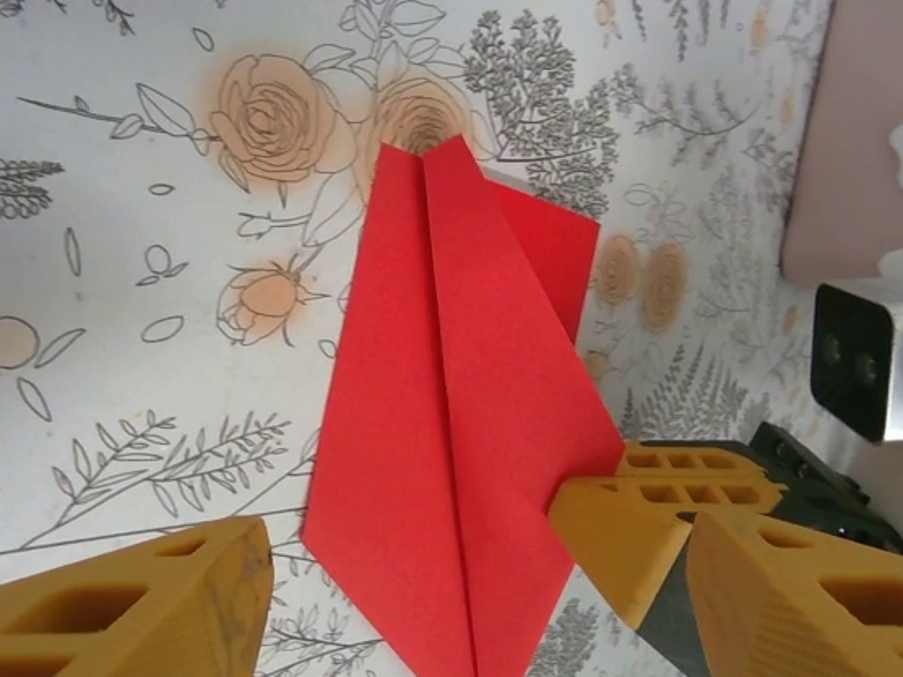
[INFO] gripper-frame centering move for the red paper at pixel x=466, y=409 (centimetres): left by 0.3 / down by 3.2
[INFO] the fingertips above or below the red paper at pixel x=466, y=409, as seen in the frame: below
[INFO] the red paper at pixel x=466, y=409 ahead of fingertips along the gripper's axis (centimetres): 8.1
